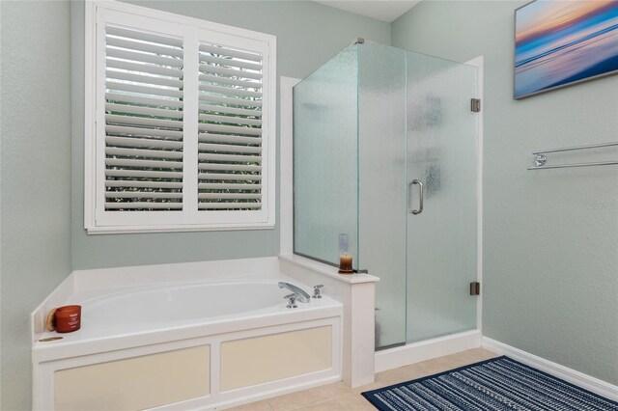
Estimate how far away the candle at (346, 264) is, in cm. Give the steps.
Endpoints: (345, 254), (345, 273)
Real size ≈ 11.6 cm
Size in the image = 273 − 254 = 19 px
Focal length ≈ 370 px
Distance from the camera = focal length × real size ÷ size in the image = 370 × 11.6 ÷ 19 = 225.9 cm
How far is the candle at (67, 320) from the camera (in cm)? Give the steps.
Endpoints: (67, 305), (67, 333)
Real size ≈ 12.8 cm
Size in the image = 333 − 305 = 28 px
Distance from the camera = focal length × real size ÷ size in the image = 370 × 12.8 ÷ 28 = 169.1 cm
